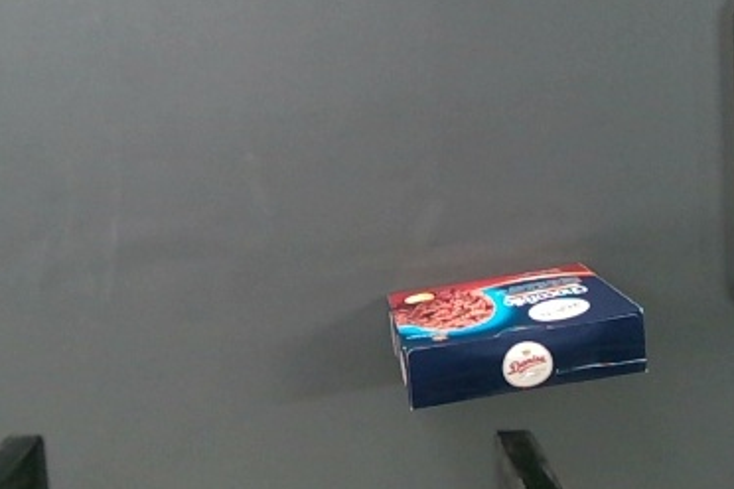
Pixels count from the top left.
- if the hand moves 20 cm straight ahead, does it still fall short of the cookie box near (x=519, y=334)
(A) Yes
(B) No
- (A) Yes
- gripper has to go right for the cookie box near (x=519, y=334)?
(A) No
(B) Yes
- (B) Yes
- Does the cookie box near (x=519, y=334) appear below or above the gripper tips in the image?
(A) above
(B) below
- (A) above
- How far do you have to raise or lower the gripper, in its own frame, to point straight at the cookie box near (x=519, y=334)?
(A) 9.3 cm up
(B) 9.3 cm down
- (B) 9.3 cm down
